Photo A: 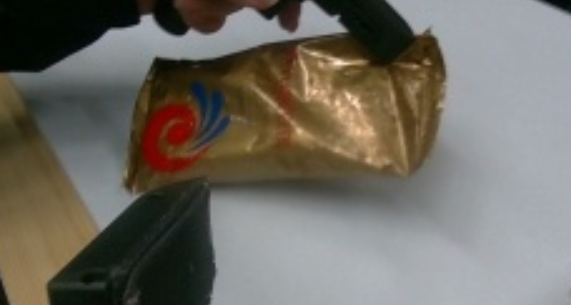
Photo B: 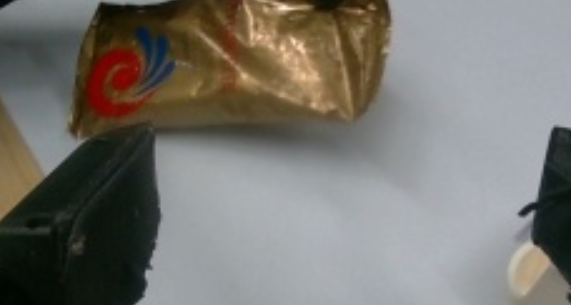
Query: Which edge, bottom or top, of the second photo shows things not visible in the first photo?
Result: bottom
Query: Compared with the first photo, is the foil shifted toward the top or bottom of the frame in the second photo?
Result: top
